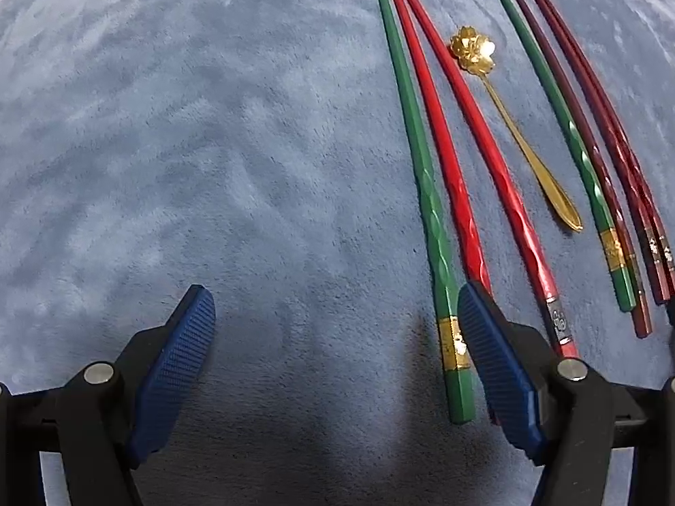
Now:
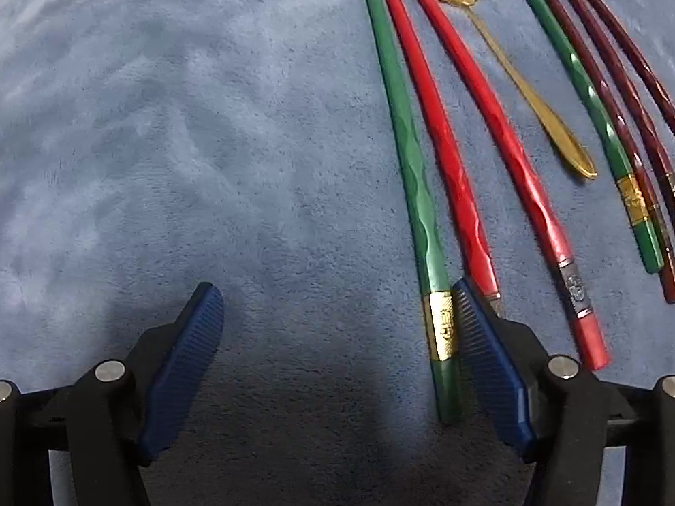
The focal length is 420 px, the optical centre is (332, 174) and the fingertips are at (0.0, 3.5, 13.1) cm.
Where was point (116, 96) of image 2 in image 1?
[179, 133]
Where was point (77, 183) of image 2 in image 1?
[141, 208]
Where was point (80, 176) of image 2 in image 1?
[143, 202]
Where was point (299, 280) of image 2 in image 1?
[338, 303]
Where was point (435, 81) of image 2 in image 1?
[453, 142]
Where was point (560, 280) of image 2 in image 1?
[547, 314]
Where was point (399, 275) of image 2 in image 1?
[418, 303]
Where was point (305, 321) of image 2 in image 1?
[341, 337]
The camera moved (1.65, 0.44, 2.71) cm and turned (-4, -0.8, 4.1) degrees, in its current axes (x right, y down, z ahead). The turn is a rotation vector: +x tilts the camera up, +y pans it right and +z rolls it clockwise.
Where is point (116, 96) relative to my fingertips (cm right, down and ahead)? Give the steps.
Same point in image 1: (179, 133)
Lens distortion: too large to triangulate
Estimated depth ≈ 13.7 cm
Right of the camera ≈ -7.9 cm
Down from the camera ≈ -2.9 cm
Offset = (right, down, depth) - fingertips = (-7.9, -2.9, 13.7) - (0.0, 3.5, 13.1) = (-7.9, -6.4, 0.6) cm
Would closing now pinch that exact spot? no
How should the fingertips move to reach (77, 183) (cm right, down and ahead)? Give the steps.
Same point in image 1: (141, 208)
Lens distortion: too large to triangulate
Estimated depth ≈ 12.3 cm
Right of the camera ≈ -8.6 cm
Down from the camera ≈ 0.3 cm
Offset = (right, down, depth) - fingertips = (-8.6, 0.3, 12.3) - (0.0, 3.5, 13.1) = (-8.6, -3.2, -0.8) cm
Would closing now pinch that exact spot? no
